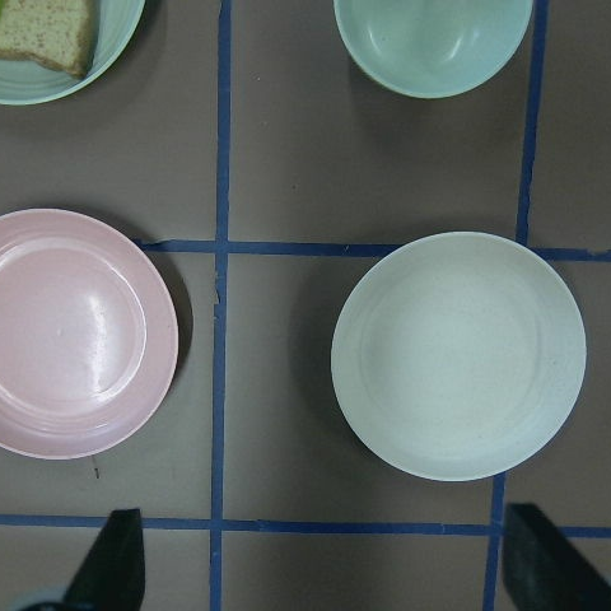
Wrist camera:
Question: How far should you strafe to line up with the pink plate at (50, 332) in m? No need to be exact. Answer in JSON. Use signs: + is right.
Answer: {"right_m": -0.20}

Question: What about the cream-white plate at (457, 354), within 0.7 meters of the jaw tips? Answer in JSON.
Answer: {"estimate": true}

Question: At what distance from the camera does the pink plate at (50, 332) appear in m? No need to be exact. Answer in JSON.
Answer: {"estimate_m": 0.49}

